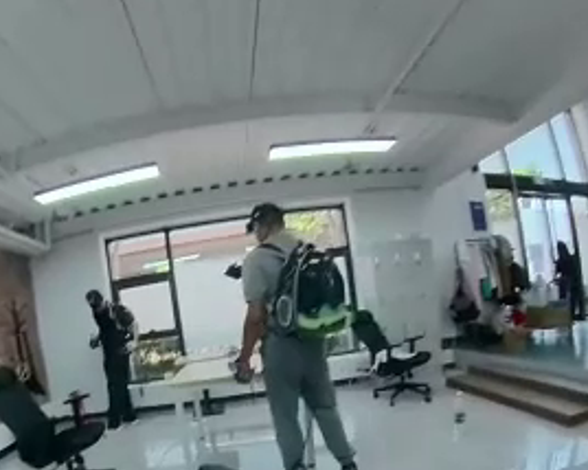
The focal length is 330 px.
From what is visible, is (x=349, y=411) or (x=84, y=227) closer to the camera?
(x=349, y=411)

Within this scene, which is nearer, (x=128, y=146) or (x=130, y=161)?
(x=128, y=146)

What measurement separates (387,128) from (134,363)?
14.560 ft

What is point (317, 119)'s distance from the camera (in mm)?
3204

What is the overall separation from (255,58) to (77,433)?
3.01 meters

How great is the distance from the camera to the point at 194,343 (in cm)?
439.3

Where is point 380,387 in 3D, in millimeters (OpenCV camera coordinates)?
(1091, 1712, 3675)

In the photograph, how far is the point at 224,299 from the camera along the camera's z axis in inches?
183.18

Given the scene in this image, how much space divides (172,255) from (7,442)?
334.5 centimetres

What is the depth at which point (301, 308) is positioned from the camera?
153.5 centimetres

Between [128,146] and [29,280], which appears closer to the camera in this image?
[128,146]

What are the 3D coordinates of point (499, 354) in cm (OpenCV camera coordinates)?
(260.3, 127.2, 380.6)

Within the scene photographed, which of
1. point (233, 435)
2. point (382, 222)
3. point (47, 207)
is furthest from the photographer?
point (382, 222)

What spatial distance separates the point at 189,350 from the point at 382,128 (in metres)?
3.71

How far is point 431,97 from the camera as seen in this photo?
3.24 metres

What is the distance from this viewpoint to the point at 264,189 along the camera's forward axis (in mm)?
4849

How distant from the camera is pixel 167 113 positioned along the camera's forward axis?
9.022 feet

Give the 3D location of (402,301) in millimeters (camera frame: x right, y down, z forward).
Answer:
(1448, 816, 4409)

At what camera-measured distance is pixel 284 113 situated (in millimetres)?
2919

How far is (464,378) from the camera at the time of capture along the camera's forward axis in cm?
366.4

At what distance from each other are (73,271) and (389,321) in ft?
14.68

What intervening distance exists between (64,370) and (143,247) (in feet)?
7.20

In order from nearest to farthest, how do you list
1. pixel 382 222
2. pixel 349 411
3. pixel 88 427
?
pixel 88 427 < pixel 349 411 < pixel 382 222
